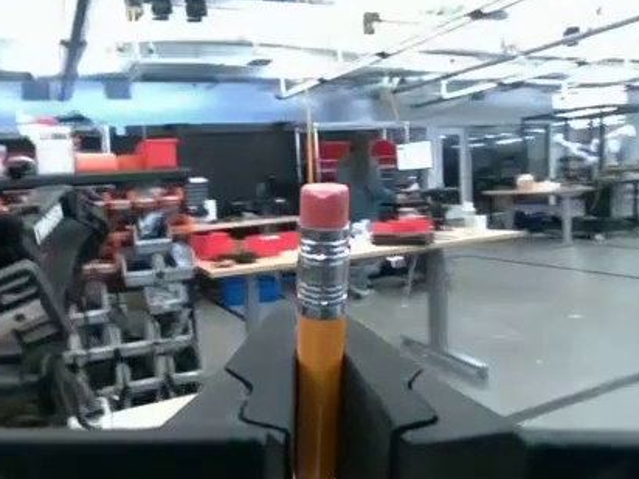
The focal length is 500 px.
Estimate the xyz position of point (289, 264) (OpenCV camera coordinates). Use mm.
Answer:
(-142, 111, 2236)

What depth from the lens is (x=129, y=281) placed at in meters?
1.980

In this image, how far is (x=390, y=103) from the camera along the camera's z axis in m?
5.281

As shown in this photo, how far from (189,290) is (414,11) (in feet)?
12.274

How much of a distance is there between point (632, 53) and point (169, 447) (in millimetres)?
6376

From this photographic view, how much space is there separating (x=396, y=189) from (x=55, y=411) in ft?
12.906

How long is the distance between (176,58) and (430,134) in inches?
104.62

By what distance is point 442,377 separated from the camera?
2.817 m

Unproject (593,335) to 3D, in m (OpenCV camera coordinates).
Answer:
(1.678, 0.598, 3.338)

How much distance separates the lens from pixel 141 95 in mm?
4529

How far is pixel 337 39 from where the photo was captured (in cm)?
489.8

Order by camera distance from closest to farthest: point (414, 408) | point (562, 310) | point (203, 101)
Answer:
point (414, 408) < point (562, 310) < point (203, 101)

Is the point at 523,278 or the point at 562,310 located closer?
the point at 562,310

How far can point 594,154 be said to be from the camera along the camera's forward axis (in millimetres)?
5480

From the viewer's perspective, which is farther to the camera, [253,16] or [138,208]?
[253,16]

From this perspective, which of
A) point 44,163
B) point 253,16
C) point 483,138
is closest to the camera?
point 44,163

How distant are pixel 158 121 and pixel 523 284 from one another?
362.1 centimetres

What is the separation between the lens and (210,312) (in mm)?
3992

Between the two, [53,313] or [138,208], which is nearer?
[53,313]

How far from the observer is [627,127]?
5.463 metres

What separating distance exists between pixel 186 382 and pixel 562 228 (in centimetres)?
475.6

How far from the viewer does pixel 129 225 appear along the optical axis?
1.978 metres

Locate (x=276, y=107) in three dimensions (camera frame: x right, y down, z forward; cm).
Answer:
(-44.3, -132.6, 503.8)
